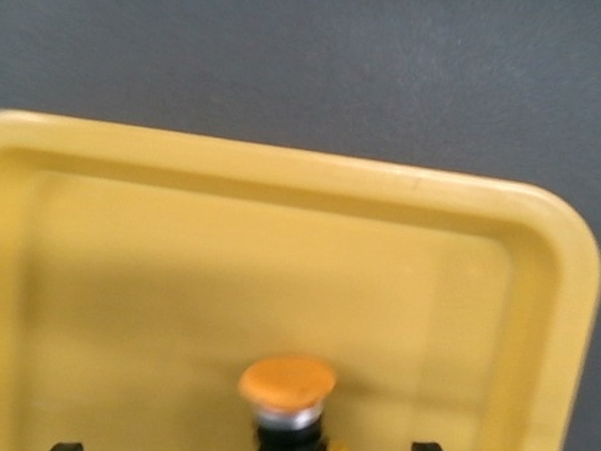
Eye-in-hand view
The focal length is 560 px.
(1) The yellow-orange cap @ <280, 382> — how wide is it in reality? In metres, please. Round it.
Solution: 0.04 m
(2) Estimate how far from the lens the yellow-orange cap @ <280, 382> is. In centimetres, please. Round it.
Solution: 23 cm
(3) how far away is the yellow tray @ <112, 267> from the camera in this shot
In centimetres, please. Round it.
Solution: 25 cm
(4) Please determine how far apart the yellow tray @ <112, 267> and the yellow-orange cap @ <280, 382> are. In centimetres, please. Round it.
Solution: 9 cm
